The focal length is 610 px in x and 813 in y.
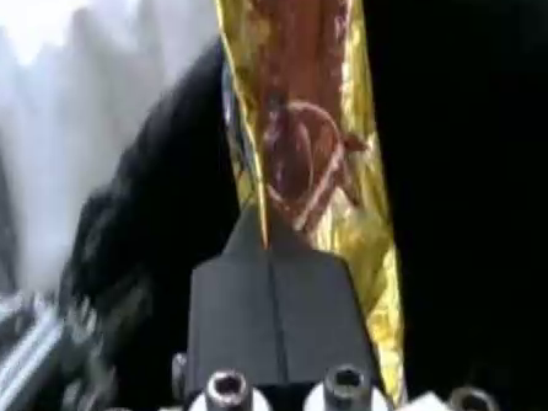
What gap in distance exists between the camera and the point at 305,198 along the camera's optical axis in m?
0.137

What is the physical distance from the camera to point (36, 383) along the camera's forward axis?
21.0 centimetres

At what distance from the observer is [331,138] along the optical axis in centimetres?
14.2

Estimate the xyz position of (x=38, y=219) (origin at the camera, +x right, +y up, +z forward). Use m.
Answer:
(-0.189, -0.009, 0.469)

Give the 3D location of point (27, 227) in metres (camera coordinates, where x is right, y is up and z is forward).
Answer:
(-0.196, -0.013, 0.464)

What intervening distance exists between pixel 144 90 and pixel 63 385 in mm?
323

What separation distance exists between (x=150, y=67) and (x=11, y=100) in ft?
0.391

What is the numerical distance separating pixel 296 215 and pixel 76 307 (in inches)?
5.51

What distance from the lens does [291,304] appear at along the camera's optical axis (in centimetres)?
11.4

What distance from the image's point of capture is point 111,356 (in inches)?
9.39

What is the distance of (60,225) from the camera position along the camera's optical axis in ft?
1.580

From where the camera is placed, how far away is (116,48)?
0.506 meters

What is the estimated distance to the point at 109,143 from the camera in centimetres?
50.7

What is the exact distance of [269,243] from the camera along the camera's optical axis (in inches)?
5.09

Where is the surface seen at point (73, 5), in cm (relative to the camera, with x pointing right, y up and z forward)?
(-16.9, 12.6, 49.1)

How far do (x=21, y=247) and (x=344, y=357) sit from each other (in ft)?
1.362

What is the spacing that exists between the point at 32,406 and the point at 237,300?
0.418 ft

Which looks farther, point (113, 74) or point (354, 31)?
point (113, 74)

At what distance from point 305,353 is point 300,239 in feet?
0.102
